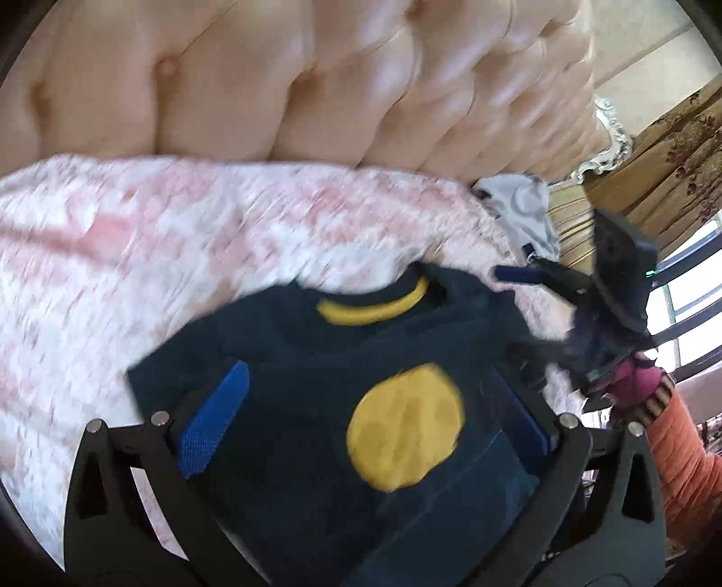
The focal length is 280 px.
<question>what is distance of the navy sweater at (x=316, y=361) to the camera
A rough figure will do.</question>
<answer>15cm.</answer>
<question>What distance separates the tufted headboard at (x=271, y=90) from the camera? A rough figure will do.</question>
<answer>The camera is 20cm from the tufted headboard at (x=271, y=90).</answer>
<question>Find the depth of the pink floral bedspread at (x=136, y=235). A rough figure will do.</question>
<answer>The camera is 14cm from the pink floral bedspread at (x=136, y=235).</answer>
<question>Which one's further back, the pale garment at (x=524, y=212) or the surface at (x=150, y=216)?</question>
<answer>Probably the pale garment at (x=524, y=212).</answer>
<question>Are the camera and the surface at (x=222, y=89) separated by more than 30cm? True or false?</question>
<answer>false</answer>
